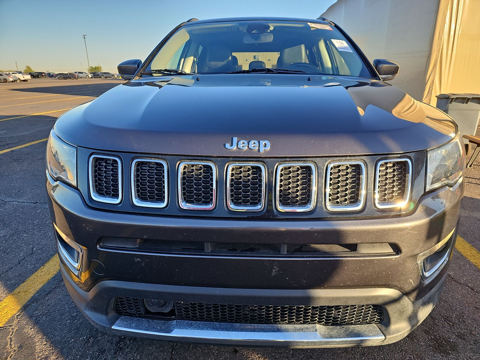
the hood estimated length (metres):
1.69
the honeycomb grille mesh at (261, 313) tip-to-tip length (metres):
1.15
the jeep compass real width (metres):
1.67
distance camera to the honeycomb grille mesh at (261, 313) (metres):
1.81
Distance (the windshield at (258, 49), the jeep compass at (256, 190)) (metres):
1.72
